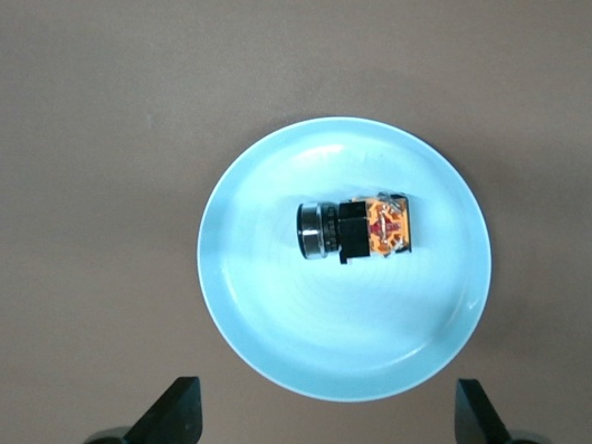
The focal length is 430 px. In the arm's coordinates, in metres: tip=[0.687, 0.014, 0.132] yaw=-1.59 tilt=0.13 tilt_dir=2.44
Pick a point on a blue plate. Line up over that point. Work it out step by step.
Blue plate: pixel (363, 329)
Going straight down, the gripper lands at: (356, 295)
Offset right in the image ≈ 0.004 m
Offset up in the image ≈ -0.025 m
Image right, in the arm's axes = (cos(yaw), sin(yaw)) = (cos(-1.59), sin(-1.59)) = (-0.019, -1.000)
Image up, in the arm's axes = (-sin(yaw), cos(yaw)) = (1.000, -0.019)
Move = offset right * image right + offset up * image up = 0.004 * (-0.019, -1.000) + (-0.025) * (1.000, -0.019) = (-0.025, -0.004) m
Goal = tip + move = (0.687, 0.014) + (-0.025, -0.004) = (0.662, 0.010) m
Distance to move = sqrt((-0.025)^2 + (-0.004)^2) = 0.025 m
Lined up already (within 0.02 m)? 0.025 >= 0.02, so no
